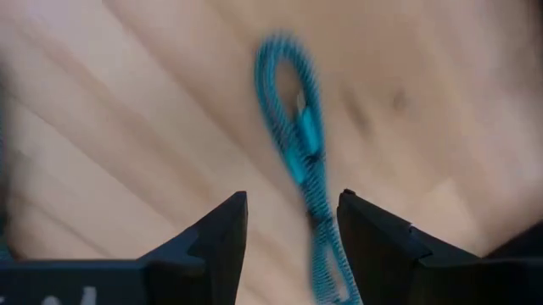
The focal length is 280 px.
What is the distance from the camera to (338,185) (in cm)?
15.3

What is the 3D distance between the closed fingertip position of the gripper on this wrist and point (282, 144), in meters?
0.04

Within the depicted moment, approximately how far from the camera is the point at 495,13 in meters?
0.13

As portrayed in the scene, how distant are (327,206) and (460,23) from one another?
0.359ft

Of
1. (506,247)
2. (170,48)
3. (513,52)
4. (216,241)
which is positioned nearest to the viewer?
(216,241)

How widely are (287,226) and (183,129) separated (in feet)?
0.26

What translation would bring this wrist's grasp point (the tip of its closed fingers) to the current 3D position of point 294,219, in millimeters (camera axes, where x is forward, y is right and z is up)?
(49, 4, -20)

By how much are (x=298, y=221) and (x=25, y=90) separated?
14.2 centimetres

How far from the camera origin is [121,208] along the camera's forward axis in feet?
0.46

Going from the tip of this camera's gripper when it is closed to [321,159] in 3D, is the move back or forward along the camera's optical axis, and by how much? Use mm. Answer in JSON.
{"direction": "forward", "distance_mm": 31}

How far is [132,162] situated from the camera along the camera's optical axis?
13.1 centimetres

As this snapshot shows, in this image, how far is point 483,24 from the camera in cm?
12.8

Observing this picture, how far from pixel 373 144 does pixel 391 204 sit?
0.04m

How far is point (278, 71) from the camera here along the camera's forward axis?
12.4cm

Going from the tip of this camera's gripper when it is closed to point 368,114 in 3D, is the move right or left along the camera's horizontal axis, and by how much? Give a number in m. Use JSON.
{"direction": "right", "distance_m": 0.040}

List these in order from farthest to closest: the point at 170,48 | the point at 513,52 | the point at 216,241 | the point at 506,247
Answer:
the point at 506,247
the point at 513,52
the point at 170,48
the point at 216,241

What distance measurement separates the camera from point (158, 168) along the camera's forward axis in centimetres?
13.4

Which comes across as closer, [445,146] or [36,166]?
[36,166]

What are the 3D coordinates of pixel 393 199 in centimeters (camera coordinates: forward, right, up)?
(16.2, 7.4, -2.7)

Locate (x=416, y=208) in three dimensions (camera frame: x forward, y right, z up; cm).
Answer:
(16.7, 9.0, -3.4)

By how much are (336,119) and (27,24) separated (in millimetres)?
134

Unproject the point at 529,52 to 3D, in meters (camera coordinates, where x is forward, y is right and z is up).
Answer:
(0.137, 0.131, 0.051)

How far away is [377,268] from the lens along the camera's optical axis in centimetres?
7.5

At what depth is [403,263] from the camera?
6.4cm

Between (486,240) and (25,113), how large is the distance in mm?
274

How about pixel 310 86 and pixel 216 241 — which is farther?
pixel 310 86

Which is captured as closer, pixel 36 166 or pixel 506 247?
pixel 36 166
